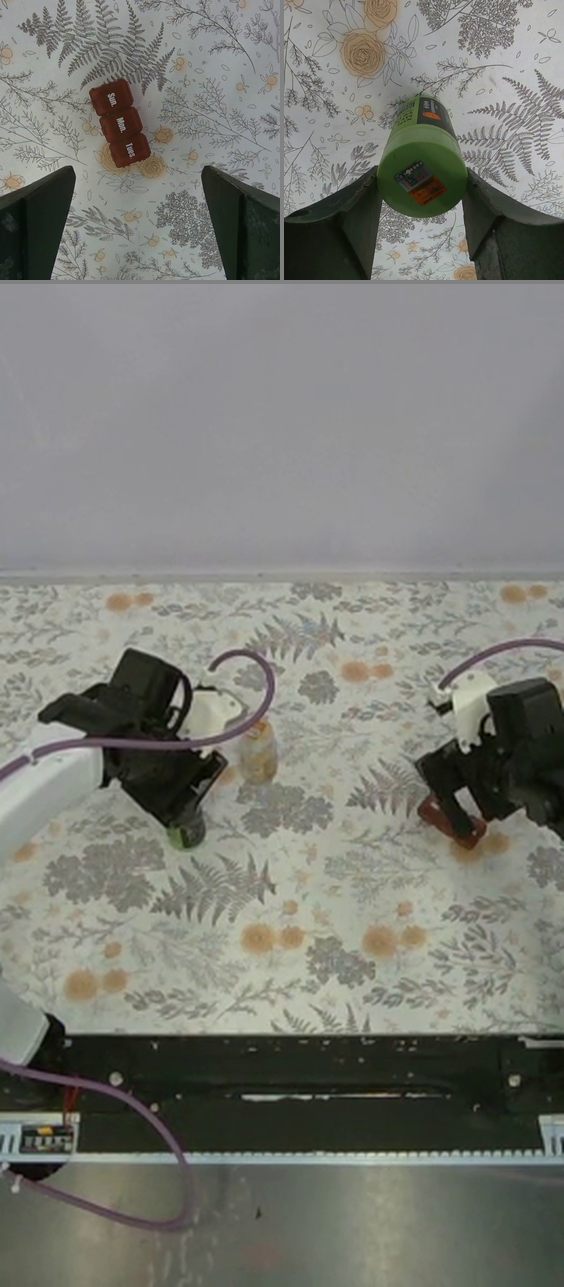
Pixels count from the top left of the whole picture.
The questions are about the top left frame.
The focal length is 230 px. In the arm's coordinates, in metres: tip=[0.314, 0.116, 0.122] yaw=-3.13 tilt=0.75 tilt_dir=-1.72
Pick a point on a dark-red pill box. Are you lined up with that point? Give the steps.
Dark-red pill box: at (120, 123)
Going straight down, the gripper lands at: (124, 150)
Gap right in the image ≈ -0.004 m
Gap up in the image ≈ 0.027 m
Image right, in the arm's axes = (cos(yaw), sin(yaw)) = (cos(-3.13), sin(-3.13)) = (-1.000, -0.012)
Image up, in the arm's axes = (-sin(yaw), cos(yaw)) = (0.012, -1.000)
Move = gap right * image right + gap up * image up = -0.004 * (-1.000, -0.012) + 0.027 * (0.012, -1.000) = (0.004, -0.027) m
Target = tip + move = (0.314, 0.116) + (0.004, -0.027) = (0.318, 0.089) m
Distance to move = sqrt(0.004^2 + (-0.027)^2) = 0.027 m
Lined up (within 0.02 m)? 0.027 >= 0.02, so no
